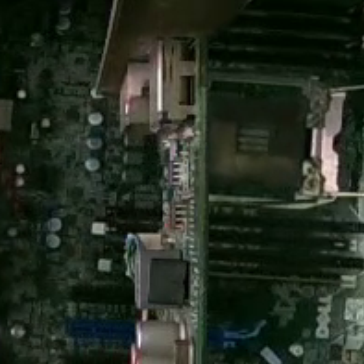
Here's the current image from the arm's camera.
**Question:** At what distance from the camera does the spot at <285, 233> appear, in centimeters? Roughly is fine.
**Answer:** roughly 43 centimeters

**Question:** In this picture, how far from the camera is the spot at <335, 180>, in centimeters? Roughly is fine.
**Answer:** roughly 43 centimeters

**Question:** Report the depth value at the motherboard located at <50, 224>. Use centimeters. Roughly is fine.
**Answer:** roughly 41 centimeters

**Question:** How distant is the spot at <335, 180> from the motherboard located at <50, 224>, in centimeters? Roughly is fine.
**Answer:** roughly 16 centimeters

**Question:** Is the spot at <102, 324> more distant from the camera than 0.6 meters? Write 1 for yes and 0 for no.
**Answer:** 0

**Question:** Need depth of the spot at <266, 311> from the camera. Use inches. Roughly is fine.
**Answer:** roughly 17 inches

